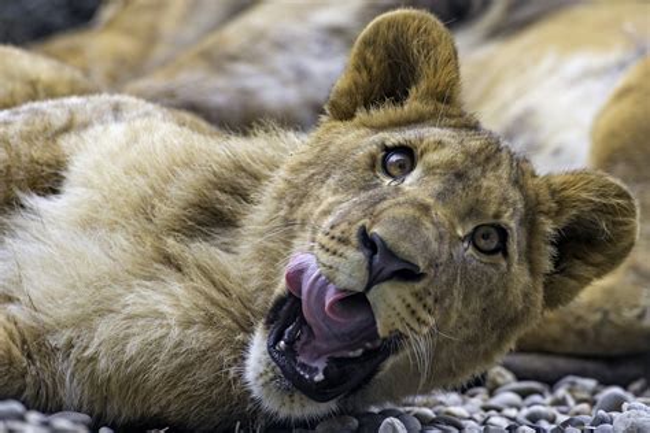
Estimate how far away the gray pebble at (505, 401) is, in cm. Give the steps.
Endpoints: (483, 404), (522, 400)
True size ≈ 13.5 cm
Size in the image = sqrt((522 - 483)^2 + (404 - 400)^2) = 39 px
Focal length ≈ 2510 px
Distance = focal length * true size / size in the image = 2510 * 13.5 / 39 = 868.8 cm
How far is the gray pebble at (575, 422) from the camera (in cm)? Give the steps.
Endpoints: (559, 423), (590, 422)
True size ≈ 8.8 cm
Size in the image = sqrt((590 - 559)^2 + (423 - 422)^2) = 31 px
Distance = focal length * true size / size in the image = 2510 * 8.8 / 31 = 712.5 cm
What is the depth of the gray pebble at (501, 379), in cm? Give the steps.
Endpoints: (486, 386), (514, 374)
True size ≈ 11.0 cm
Size in the image = sqrt((514 - 486)^2 + (386 - 374)^2) = 30 px
Distance = focal length * true size / size in the image = 2510 * 11.0 / 30 = 920.3 cm
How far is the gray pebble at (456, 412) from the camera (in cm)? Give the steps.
Endpoints: (443, 410), (469, 413)
True size ≈ 8.3 cm
Size in the image = sqrt((469 - 443)^2 + (413 - 410)^2) = 26 px
Distance = focal length * true size / size in the image = 2510 * 8.3 / 26 = 801.3 cm
